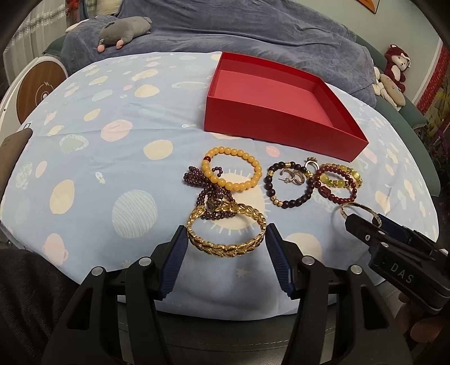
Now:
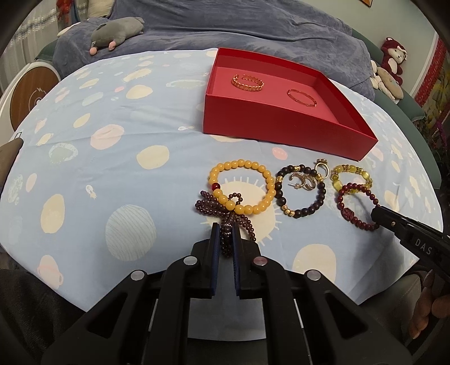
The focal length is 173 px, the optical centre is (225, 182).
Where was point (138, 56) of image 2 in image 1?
[145, 56]
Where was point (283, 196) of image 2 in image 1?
[272, 188]
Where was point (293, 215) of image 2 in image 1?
[281, 205]
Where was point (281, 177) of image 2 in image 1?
[272, 172]
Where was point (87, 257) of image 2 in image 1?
[93, 234]
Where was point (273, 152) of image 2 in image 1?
[267, 150]
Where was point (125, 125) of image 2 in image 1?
[134, 121]
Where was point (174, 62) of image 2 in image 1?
[180, 64]
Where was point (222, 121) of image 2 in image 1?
[221, 120]
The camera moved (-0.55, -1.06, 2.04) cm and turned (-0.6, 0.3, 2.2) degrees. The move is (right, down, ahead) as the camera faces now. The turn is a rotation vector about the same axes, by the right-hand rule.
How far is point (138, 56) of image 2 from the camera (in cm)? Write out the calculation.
In image 1: (145, 56)
Lens distortion: too large to triangulate
Depth ≈ 35.7 cm
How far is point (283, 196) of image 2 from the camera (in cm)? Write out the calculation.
In image 1: (272, 188)
Lens distortion: small
Without the rotation = (272, 188) rotated by (0.6, -0.3, -2.2) degrees = (271, 184)
Shift in x = 271 − 283 = -12 px
Pixels from centre = 271 − 225 = 46 px
Depth = (focal length × move right − pixels from centre × move ahead) / shift = (173 × (-0.55) − 46 × 2.04) / (-12) = (-95.15 − 93.84) / (-12) = -188.99 / (-12) = 15.7 cm
